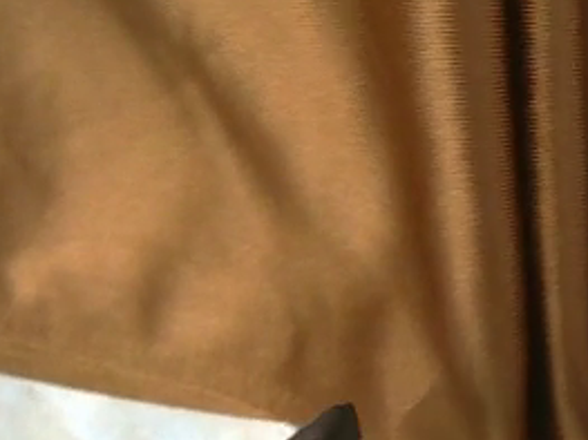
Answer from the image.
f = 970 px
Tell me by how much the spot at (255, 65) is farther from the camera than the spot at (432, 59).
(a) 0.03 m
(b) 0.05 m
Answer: (a) 0.03 m
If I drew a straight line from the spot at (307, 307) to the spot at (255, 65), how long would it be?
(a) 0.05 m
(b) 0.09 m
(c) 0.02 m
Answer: (a) 0.05 m
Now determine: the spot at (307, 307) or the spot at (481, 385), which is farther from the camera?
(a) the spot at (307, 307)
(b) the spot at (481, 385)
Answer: (a) the spot at (307, 307)
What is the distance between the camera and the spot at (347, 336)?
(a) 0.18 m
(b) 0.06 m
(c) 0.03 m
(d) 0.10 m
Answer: (a) 0.18 m
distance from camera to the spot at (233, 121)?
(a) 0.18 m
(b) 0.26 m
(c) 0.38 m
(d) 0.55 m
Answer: (a) 0.18 m
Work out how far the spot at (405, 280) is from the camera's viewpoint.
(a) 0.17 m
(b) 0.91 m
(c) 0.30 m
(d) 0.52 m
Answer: (a) 0.17 m
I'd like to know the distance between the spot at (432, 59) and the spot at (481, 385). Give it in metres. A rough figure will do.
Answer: 0.05 m
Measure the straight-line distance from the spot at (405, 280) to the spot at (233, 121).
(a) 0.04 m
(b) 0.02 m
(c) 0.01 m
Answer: (a) 0.04 m
